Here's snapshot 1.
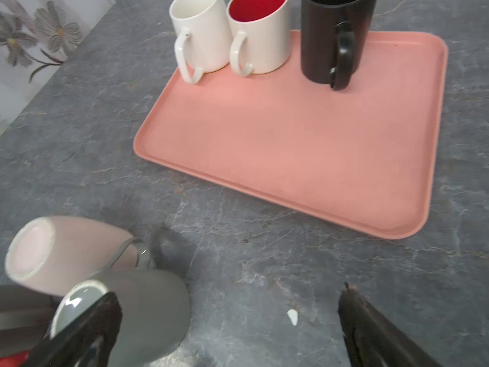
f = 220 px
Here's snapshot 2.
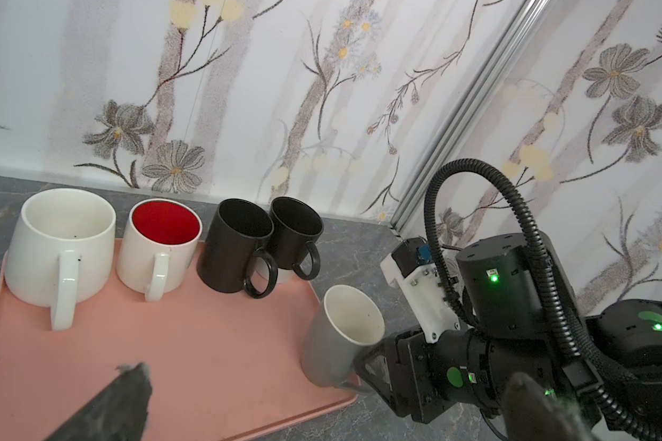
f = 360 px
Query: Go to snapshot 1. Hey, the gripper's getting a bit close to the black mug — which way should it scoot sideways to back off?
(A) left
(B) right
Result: A
